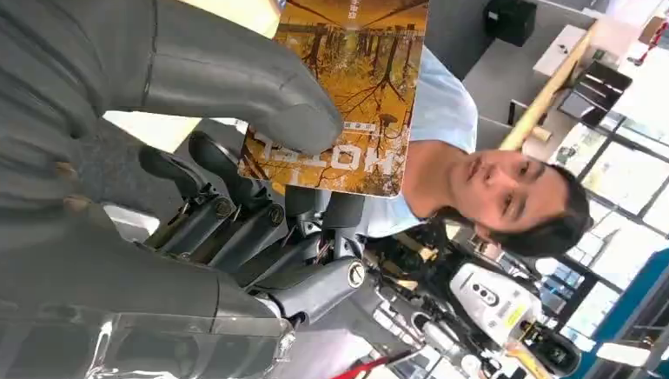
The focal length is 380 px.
the depth at the surface at column 527, row 302? Answer in centimeters.
158

Determine the distance from the surface at column 517, row 306 to the surface at column 527, row 302. Answer in centimeters.
5

What's the range from the camera to the surface at column 517, row 306? Answer in centimeters.
158

What's the depth to the surface at column 456, row 301? Answer in centimeters.
168

Where along the depth axis is the surface at column 471, row 268, counting from the camera? Answer in centimeters.
169

